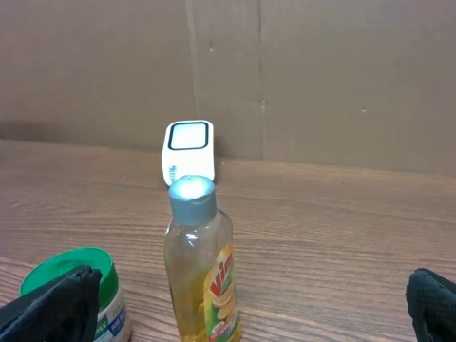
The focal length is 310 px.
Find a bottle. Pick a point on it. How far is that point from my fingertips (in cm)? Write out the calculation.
Where the fingertips would meet: at (259, 282), depth: about 9.5 cm
Bottle: at (199, 246), depth: about 21.2 cm
Forward = object depth - fingertip depth = 21.2 - 9.5 = 11.7 cm
Right of the fingertips: about -4.2 cm
Down from the fingertips: about 1.8 cm
Distance = sqrt(forward^2 + right^2 + down^2) = sqrt(11.7^2 + (-4.2)^2 + 1.8^2) = 12.6 cm
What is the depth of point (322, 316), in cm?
30.1
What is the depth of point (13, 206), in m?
0.505
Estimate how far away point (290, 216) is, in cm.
46.3
